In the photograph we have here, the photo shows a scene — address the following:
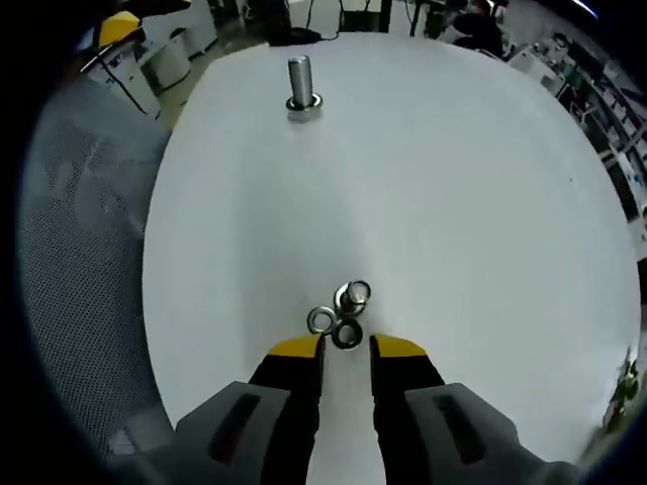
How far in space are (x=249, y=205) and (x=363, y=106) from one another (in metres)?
0.156

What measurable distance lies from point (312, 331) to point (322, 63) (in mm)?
347

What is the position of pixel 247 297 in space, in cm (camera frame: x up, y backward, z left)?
(-3.8, -13.1, 6.1)

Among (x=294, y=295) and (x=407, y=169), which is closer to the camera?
(x=294, y=295)

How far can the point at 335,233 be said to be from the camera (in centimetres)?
14.6

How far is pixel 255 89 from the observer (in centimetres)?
21.5

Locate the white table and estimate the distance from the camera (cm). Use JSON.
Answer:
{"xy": [455, 182], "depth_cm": 16.3}

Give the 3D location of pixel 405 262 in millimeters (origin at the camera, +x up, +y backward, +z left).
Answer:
(-14, -140, -45)

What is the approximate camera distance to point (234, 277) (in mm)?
135

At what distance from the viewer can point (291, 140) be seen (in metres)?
0.176

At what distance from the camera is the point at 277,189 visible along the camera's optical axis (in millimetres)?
158

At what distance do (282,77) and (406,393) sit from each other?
0.342m

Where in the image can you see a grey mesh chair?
(81, 253)

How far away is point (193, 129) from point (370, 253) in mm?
255

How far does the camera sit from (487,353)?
11.6cm

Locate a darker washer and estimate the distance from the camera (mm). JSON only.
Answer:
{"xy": [348, 334], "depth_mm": 123}

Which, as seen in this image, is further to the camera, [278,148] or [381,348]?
[278,148]

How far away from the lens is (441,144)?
17.8cm

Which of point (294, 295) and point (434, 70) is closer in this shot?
point (294, 295)

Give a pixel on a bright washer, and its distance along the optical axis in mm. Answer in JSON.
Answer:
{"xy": [320, 320], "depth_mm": 126}

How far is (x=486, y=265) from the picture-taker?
0.138m
